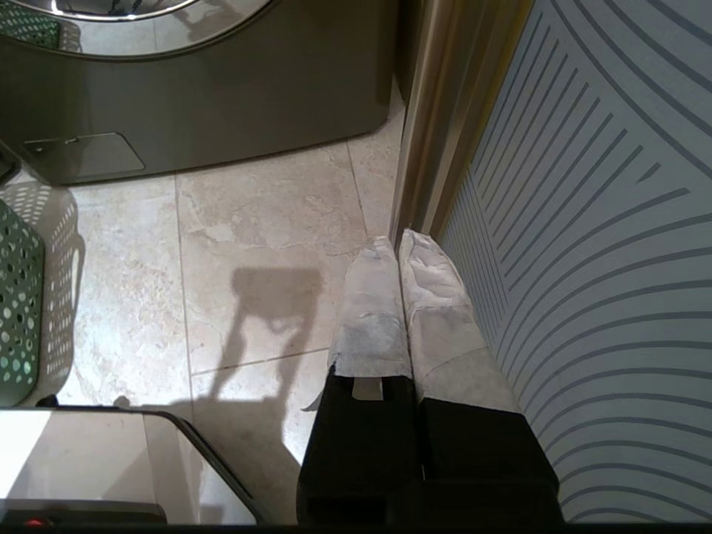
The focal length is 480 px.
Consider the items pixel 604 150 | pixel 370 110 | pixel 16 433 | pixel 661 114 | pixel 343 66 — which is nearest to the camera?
pixel 661 114

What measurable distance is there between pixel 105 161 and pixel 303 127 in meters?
0.369

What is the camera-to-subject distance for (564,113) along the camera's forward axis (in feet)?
0.823

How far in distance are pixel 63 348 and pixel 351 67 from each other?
69.2cm

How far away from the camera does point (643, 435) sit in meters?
0.216

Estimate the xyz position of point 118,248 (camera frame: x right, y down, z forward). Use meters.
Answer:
(-0.448, -0.036, 0.894)

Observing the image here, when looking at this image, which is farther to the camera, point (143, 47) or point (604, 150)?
point (143, 47)

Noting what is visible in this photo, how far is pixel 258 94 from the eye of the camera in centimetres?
78.1

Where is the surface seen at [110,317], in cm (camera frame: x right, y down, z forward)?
(-43.9, 9.0, 84.8)

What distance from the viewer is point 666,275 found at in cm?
18.8

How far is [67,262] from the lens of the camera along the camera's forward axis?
0.884 m

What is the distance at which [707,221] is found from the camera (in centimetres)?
16.4

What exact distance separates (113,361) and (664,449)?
0.833 meters

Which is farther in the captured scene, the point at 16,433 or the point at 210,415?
the point at 210,415

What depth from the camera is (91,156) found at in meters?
0.854

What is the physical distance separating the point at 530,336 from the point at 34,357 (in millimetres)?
819

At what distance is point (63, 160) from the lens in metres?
0.853

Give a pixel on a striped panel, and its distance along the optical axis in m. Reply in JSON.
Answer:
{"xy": [659, 222], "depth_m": 0.188}
